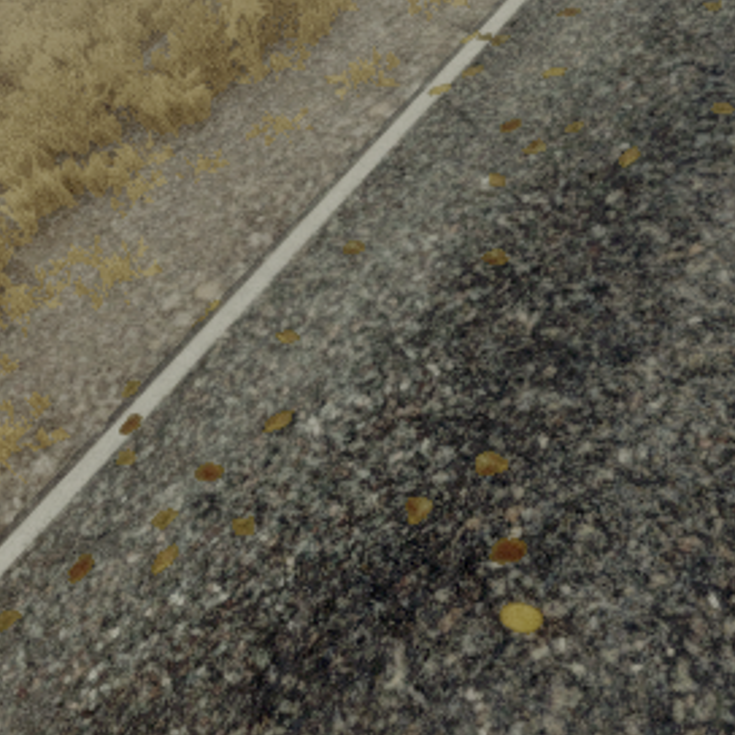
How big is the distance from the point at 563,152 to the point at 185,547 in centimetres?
314

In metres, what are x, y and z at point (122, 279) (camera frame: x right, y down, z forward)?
(-1.70, -0.62, 5.83)

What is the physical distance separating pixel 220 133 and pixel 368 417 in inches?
135

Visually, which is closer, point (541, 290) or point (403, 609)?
point (403, 609)

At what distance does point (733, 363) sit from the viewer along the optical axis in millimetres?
3950

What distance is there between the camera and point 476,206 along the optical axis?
200 inches

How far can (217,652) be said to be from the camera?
3702 mm

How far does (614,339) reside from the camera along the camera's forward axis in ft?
13.8

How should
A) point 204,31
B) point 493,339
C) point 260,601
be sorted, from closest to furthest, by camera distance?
1. point 260,601
2. point 493,339
3. point 204,31

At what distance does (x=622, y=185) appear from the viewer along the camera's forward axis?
4864 mm

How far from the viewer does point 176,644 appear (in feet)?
12.4

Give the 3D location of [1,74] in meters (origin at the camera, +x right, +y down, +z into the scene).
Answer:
(-4.02, -3.23, 8.95)

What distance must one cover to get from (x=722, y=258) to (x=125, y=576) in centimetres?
325

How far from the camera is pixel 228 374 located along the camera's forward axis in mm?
4777

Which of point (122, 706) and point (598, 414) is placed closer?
point (122, 706)

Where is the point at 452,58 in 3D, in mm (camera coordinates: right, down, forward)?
(616, -2308, 6310)

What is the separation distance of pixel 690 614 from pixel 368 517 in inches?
52.3

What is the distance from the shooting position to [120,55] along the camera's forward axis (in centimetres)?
733

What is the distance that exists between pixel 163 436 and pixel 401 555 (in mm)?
1554

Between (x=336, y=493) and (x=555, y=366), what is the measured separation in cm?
119

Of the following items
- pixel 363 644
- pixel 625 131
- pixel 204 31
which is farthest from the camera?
pixel 204 31

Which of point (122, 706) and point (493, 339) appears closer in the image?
point (122, 706)

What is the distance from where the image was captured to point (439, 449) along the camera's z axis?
13.3ft
